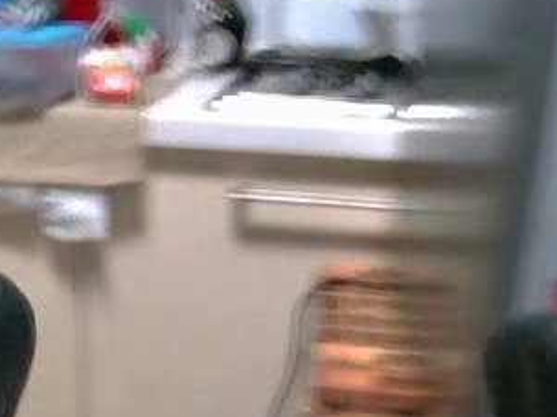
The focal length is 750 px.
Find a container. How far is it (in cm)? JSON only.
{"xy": [22, 68], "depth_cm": 82.2}
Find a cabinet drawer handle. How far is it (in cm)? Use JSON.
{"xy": [243, 193], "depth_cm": 83.8}
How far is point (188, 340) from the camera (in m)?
0.91
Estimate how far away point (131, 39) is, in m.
0.85
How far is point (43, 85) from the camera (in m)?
0.83
